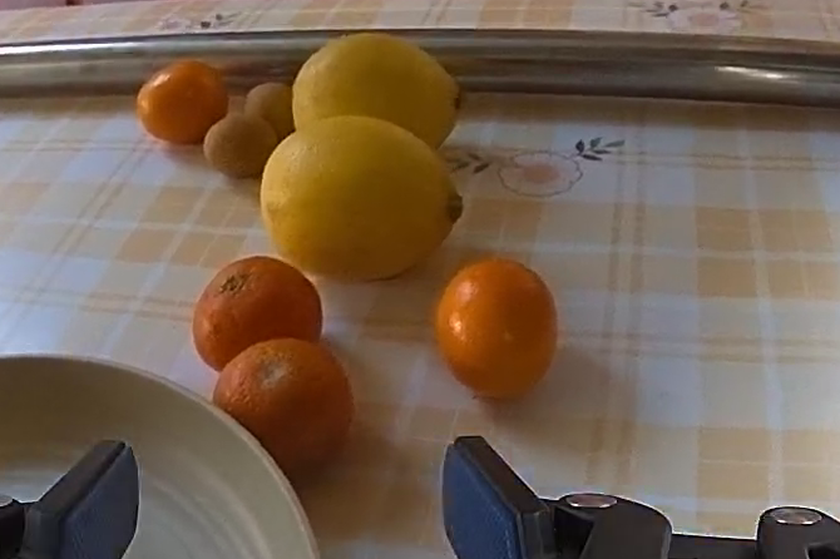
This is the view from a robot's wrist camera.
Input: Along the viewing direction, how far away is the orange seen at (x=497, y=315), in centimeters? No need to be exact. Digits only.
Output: 25
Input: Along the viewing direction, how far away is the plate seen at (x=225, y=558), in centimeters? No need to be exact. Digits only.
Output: 23
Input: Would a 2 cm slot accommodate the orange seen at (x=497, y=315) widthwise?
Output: Nope
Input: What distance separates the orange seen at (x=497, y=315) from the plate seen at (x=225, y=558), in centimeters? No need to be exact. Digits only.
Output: 10
